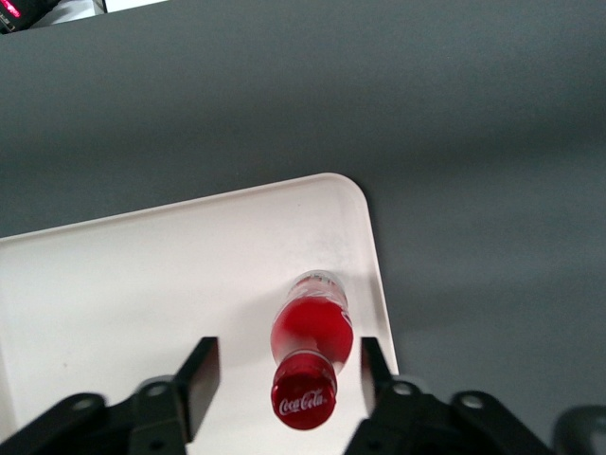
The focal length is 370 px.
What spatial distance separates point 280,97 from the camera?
0.33 m

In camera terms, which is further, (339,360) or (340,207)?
(340,207)

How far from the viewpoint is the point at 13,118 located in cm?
33.4

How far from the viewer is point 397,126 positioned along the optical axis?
32.4 centimetres

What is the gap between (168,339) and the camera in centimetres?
33.6

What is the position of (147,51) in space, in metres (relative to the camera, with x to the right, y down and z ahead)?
(-0.145, -0.160, 0.328)

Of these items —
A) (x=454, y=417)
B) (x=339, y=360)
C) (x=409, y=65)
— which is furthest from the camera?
(x=409, y=65)

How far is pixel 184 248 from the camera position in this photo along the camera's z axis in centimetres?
33.3

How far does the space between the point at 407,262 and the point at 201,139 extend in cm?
21.6

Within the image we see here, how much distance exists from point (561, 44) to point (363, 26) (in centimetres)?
17.5

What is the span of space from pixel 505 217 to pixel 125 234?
0.34 metres

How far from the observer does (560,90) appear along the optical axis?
1.043 feet

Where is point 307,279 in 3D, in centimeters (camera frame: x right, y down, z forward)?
(0.0, 4.4, 31.2)

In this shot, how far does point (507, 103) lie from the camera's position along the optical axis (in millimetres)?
320

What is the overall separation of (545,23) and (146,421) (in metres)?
0.41

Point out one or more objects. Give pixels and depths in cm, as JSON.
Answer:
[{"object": "coke bottle", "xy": [311, 331], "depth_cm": 20.3}, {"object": "cream-white tray", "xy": [141, 275], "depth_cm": 33.5}]

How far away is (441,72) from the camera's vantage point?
0.32 metres

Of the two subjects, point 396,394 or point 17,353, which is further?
point 17,353
